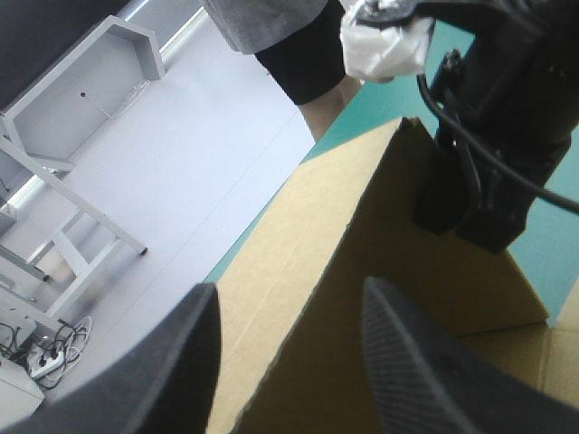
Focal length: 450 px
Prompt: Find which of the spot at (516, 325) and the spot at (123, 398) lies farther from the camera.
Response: the spot at (516, 325)

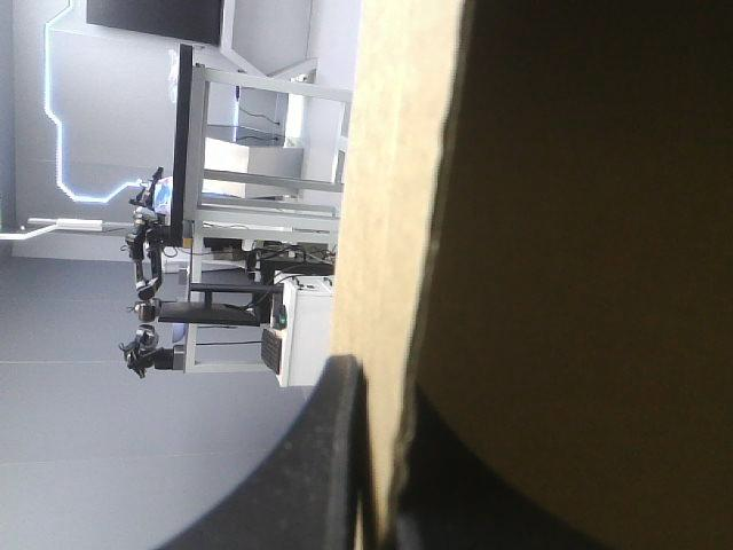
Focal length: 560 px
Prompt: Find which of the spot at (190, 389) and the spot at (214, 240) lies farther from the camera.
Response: the spot at (190, 389)

